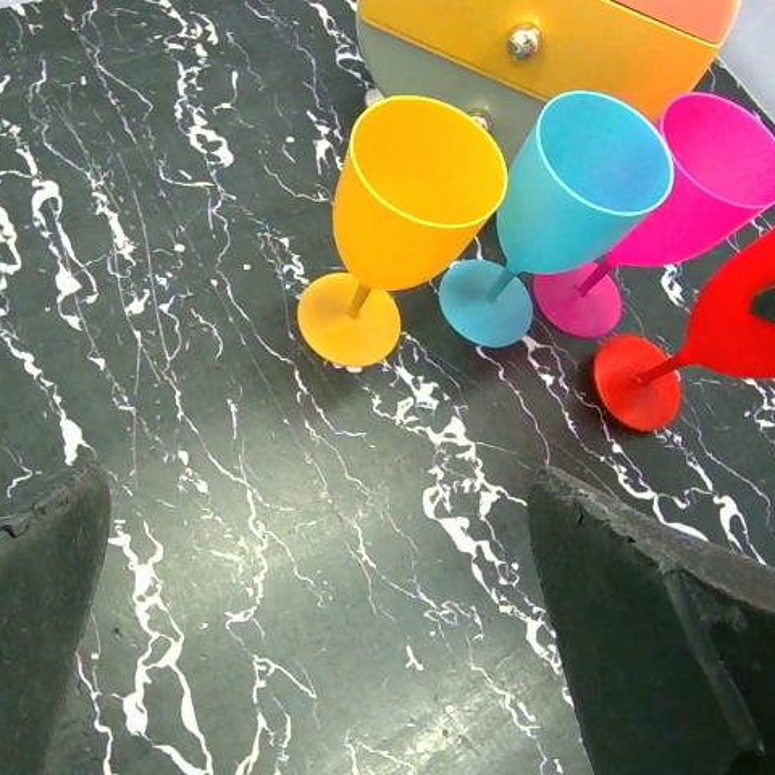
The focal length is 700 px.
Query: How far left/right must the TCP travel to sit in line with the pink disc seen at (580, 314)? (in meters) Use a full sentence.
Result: The side-to-side move that centers the gripper on the pink disc seen at (580, 314) is 0.197 m right.
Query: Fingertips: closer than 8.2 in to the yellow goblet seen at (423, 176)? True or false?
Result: False.
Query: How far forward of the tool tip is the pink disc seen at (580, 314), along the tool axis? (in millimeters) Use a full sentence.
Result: In the pointing direction, the distance still to close between the jaws and the pink disc seen at (580, 314) is 310 mm.
